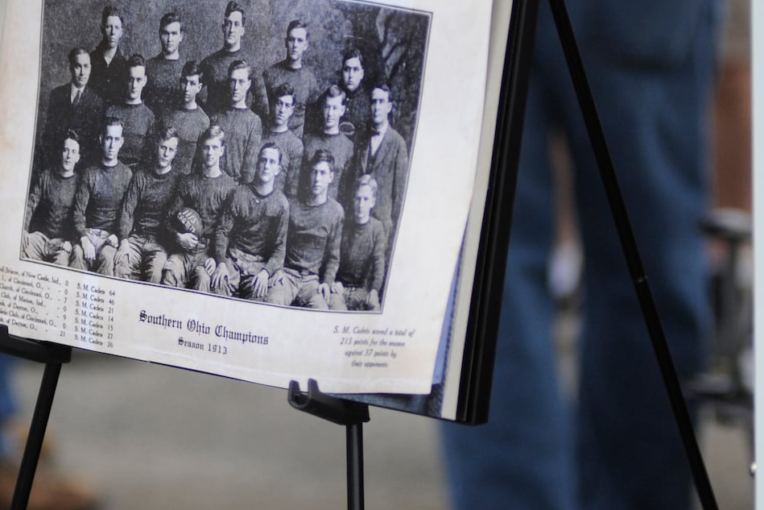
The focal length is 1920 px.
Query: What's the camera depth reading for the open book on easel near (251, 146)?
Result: Approx. 1.50 m
